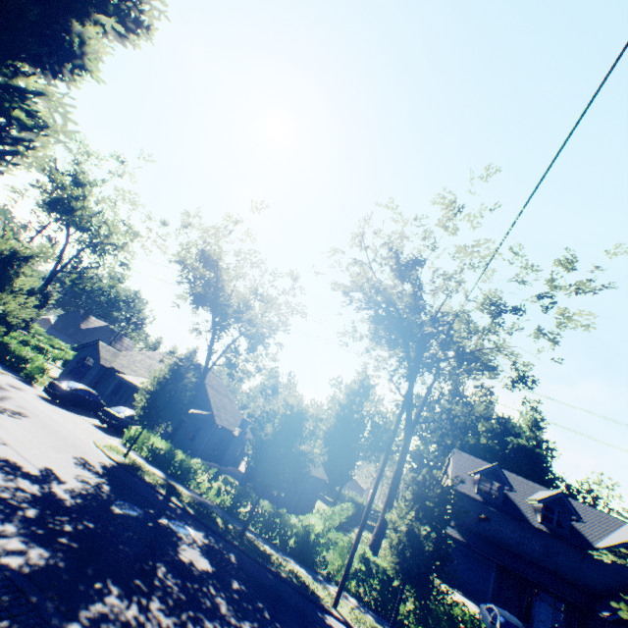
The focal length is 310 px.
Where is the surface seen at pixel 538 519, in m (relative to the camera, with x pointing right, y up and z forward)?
(19.00, -17.42, 26.61)

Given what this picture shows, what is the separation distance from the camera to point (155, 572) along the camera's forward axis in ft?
28.5

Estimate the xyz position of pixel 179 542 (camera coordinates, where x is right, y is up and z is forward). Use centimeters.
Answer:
(-480, -811, 1116)

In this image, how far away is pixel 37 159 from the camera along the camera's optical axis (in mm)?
8266

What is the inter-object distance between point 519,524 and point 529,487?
230 inches

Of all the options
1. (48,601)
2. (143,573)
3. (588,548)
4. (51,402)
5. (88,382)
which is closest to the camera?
(48,601)

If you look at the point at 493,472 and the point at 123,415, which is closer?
the point at 123,415

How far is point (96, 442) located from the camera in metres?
17.5

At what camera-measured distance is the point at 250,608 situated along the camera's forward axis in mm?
9359

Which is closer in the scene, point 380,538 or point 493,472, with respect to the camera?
point 380,538

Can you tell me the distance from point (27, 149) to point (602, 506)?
81.2m

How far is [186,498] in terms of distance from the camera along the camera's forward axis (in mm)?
15852

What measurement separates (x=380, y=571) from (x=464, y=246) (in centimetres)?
1701

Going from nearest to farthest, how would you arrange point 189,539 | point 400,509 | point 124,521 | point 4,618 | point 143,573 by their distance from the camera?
1. point 4,618
2. point 143,573
3. point 124,521
4. point 189,539
5. point 400,509

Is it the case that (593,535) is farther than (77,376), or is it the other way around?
(77,376)

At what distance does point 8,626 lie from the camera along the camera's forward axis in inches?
201

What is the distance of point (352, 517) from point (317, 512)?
80.2ft

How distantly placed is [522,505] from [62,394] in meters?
38.2

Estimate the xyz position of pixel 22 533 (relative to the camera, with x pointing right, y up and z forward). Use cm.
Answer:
(-692, -520, 744)

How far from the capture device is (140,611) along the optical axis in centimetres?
696

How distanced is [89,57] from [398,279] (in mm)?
17423

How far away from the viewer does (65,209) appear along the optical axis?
32.9 m

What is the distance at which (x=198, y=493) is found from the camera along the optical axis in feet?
60.6
